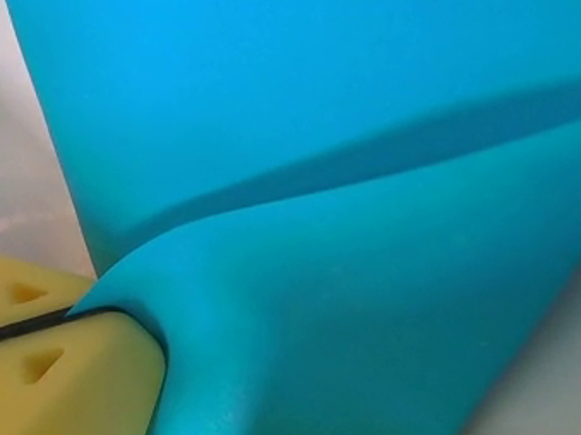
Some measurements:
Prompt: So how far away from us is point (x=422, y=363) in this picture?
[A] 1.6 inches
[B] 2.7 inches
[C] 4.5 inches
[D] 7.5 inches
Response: B

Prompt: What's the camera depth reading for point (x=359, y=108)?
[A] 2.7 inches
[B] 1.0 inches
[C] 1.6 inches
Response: A

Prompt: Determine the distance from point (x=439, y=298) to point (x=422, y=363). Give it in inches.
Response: 0.3 inches

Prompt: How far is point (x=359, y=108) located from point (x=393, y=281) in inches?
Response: 0.7 inches

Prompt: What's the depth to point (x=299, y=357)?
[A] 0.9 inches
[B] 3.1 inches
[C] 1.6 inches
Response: B

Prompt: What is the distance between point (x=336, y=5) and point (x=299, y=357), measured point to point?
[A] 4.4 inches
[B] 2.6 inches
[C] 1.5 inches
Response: C

